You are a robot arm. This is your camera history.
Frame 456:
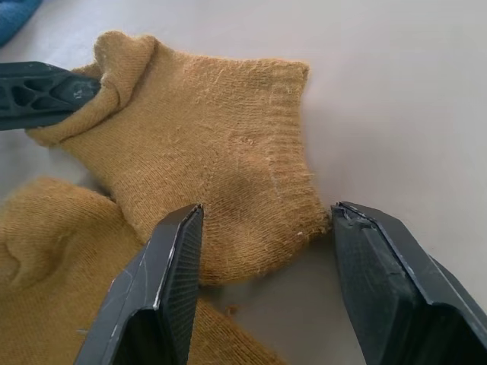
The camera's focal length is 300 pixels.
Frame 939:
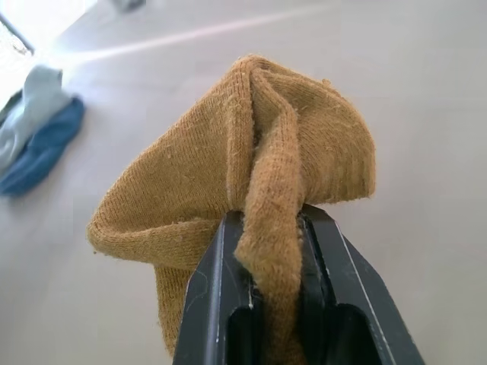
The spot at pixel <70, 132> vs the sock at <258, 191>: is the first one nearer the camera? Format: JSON {"estimate": false}
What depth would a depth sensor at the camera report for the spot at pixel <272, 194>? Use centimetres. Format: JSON {"estimate_cm": 6.6}
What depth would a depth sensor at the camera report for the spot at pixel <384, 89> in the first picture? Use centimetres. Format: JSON {"estimate_cm": 12.2}
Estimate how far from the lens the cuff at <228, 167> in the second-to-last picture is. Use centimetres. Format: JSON {"estimate_cm": 11.1}
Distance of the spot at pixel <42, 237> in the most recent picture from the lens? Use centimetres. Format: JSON {"estimate_cm": 31.8}
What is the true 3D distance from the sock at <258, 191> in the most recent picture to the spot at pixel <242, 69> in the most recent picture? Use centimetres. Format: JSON {"estimate_cm": 4.7}
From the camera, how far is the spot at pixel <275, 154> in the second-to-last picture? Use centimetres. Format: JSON {"estimate_cm": 10.9}
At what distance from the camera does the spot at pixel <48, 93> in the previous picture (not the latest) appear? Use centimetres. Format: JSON {"estimate_cm": 13.7}
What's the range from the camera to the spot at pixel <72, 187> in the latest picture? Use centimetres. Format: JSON {"estimate_cm": 35.5}
